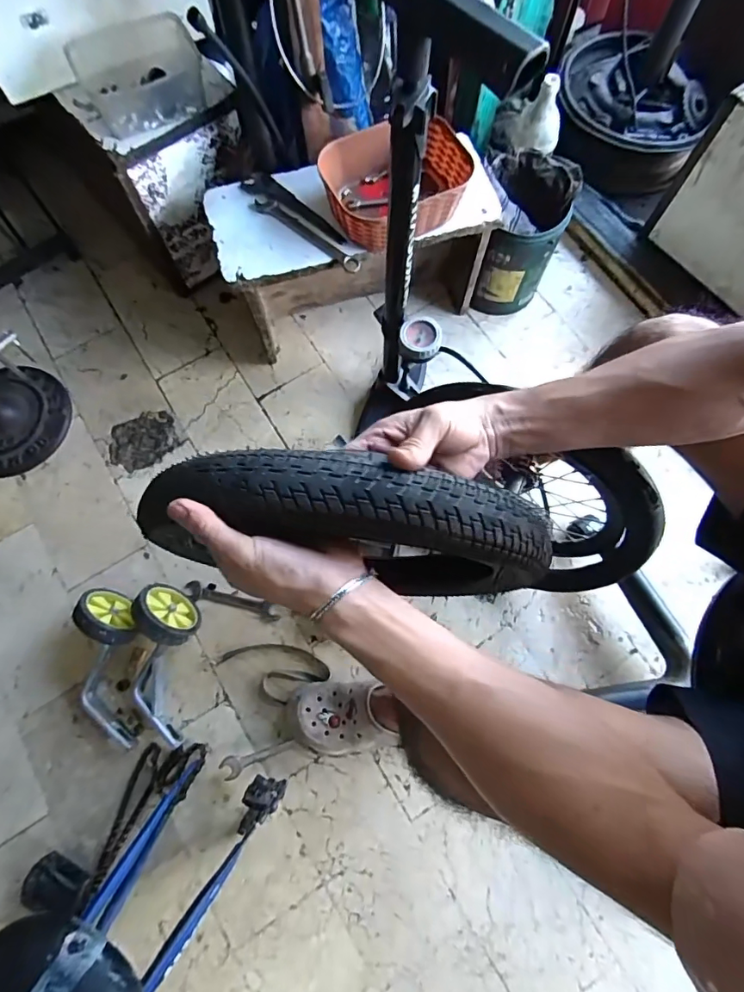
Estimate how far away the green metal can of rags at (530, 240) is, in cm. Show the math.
Edges: (533, 151), (516, 312)
Real size: about 30.9 cm
Apparent size = sqrt((533 - 516)^2 + (312 - 151)^2) = 162 px
Focal length: about 480 px
Distance from the camera = focal length * real size / apparent size = 480 * 30.9 / 162 = 91.6 cm
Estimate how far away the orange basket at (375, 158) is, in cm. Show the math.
Edges: (330, 207), (469, 153)
Real size: about 22.9 cm
Apparent size = sqrt((469 - 330)^2 + (207 - 153)^2) = 149 px
Distance from the camera = focal length * real size / apparent size = 480 * 22.9 / 149 = 73.8 cm
